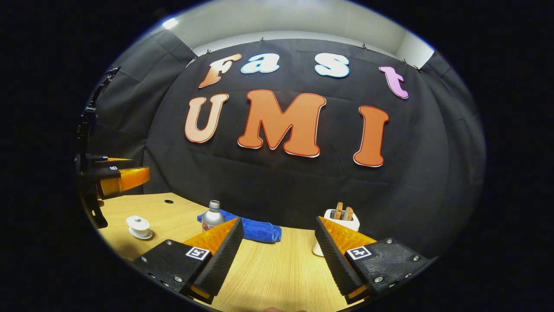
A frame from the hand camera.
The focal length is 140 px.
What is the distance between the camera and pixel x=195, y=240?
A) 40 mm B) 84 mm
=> B) 84 mm
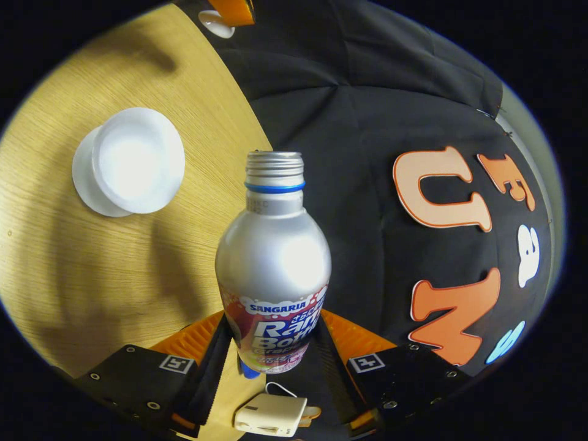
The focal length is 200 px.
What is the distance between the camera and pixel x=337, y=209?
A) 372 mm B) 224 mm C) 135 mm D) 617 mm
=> D) 617 mm
